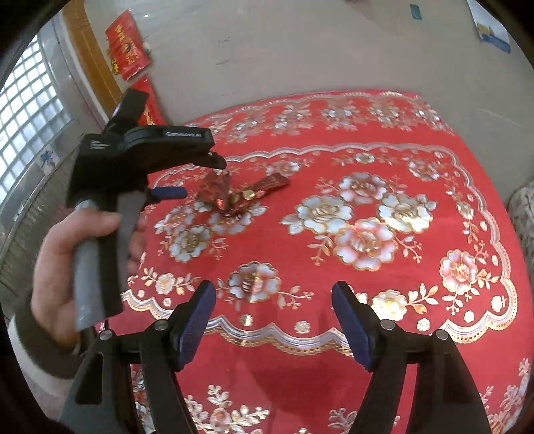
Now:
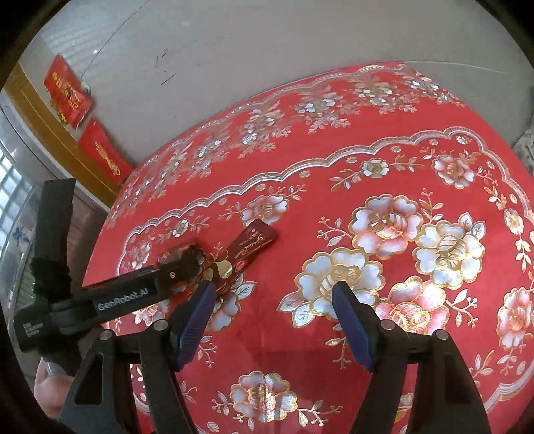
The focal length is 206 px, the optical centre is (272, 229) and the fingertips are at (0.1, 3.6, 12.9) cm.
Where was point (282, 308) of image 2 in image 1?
[282, 222]
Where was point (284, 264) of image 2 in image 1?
[290, 199]
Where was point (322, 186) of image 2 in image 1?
[325, 161]
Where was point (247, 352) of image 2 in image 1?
[250, 248]
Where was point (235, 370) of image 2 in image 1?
[237, 261]
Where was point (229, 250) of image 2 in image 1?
[254, 185]
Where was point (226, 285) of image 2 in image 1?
[247, 205]
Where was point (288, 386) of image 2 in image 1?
[276, 273]
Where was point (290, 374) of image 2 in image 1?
[279, 265]
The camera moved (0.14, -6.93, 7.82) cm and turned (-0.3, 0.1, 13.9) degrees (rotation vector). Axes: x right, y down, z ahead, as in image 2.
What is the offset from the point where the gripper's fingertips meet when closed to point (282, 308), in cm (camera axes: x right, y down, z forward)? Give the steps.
In image 1: (282, 222)
Lens distortion: small
Corrected for the turn = (282, 222) rotated by (0.3, -0.1, -13.9) degrees = (280, 219)
Disparity in y = 219 - 308 = -89 px
Pixels from centre = 219 - 229 = -10 px
Depth = (focal length * move down - pixels from centre * move ahead) / disparity = (206 * (-6.93) - (-10) * 7.82) / (-89) = (-1427.58 - (-78.2)) / (-89) = -1349.38 / (-89) = 15.2 cm
Right of the camera ≈ 0.8 cm
Down from the camera ≈ 6.1 cm
From the fingertips = (right, down, depth) - fingertips = (0.8, 6.1, 15.2) - (0.1, 3.6, 12.9) = (0.7, 2.5, 2.3) cm
Between the fingers? no
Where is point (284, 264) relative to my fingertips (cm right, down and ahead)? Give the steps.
In image 1: (290, 199)
Lens distortion: small
Corrected for the turn = (290, 199) rotated by (0.3, -0.1, -13.9) degrees = (282, 195)
Disparity in y = 195 - 264 = -69 px
Pixels from centre = 195 - 229 = -34 px
Depth = (focal length * move down - pixels from centre * move ahead) / disparity = (206 * (-6.93) - (-34) * 7.82) / (-69) = (-1427.58 - (-265.88)) / (-69) = -1161.7 / (-69) = 16.8 cm
Right of the camera = (x - centre x) * depth / focal length = (284 - 272) * 16.8 / 206 = 1.0 cm
Down from the camera = (y - centre y) * depth / focal length = (264 - 229) * 16.8 / 206 = 2.9 cm
From the fingertips = (right, down, depth) - fingertips = (1.0, 2.9, 16.8) - (0.1, 3.6, 12.9) = (0.9, -0.7, 3.9) cm
Between the fingers? no
